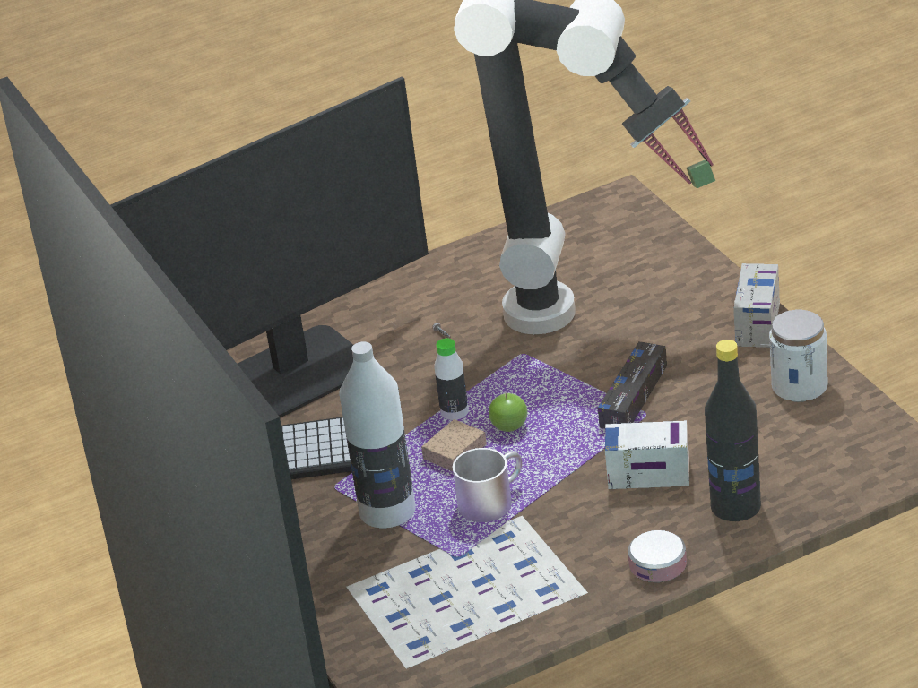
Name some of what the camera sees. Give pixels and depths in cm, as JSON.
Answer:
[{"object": "jar", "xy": [798, 356], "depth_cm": 413.1}]

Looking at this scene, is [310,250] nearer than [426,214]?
Yes

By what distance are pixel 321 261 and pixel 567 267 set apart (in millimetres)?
484

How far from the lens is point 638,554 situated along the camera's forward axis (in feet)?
12.74

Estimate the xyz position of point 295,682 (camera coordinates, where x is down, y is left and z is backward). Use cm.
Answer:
(47.1, 22.8, -368.5)

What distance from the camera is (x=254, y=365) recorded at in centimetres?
440.8

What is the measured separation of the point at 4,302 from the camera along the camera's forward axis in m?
6.28

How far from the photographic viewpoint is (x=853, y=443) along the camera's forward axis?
13.429 ft

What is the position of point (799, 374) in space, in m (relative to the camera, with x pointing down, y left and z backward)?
(0.049, -0.534, -4.153)

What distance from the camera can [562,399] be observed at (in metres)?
4.26

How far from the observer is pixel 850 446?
408.9 cm

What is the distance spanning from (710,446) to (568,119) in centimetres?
285.9

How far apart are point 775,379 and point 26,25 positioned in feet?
12.31

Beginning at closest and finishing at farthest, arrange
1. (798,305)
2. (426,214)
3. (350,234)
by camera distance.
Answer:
(350,234)
(798,305)
(426,214)

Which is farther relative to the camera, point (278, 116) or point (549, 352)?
point (278, 116)

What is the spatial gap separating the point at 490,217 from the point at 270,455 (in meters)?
3.05

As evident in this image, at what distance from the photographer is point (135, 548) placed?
4.42m

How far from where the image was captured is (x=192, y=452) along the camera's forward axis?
376.4cm
